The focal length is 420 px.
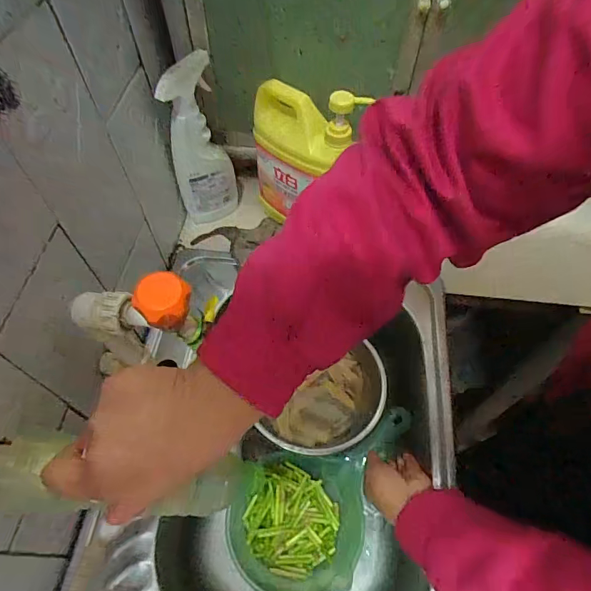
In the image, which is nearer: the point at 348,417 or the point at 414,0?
the point at 414,0

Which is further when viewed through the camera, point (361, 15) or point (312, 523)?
point (312, 523)

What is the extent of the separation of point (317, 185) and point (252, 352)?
11.5 centimetres

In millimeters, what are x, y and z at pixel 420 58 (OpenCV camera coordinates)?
(159, -301, 538)

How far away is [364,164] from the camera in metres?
0.270

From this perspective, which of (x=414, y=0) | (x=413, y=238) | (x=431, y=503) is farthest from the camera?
(x=414, y=0)

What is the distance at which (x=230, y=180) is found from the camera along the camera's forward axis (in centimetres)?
66.0

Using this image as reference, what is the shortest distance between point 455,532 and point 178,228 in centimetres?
55.2

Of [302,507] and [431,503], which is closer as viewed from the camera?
[431,503]

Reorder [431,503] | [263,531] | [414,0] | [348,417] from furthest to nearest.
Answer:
[348,417] > [263,531] > [414,0] > [431,503]

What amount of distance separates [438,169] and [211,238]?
0.474m

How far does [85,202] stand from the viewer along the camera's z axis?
0.435 metres

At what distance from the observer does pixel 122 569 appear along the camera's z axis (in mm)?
440

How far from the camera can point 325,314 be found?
27.1 cm

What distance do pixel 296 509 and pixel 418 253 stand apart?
0.433 metres

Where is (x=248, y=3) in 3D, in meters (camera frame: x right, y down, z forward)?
(-0.055, -0.346, 0.501)

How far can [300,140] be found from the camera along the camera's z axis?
54.1 centimetres

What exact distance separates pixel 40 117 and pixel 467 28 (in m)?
0.475

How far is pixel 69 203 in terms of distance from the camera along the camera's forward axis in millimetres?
414

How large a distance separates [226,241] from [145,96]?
0.751 feet

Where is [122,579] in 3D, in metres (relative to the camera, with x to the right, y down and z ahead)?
(-0.179, 0.293, 0.436)

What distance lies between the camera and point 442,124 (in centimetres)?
25.0

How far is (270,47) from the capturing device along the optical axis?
547mm
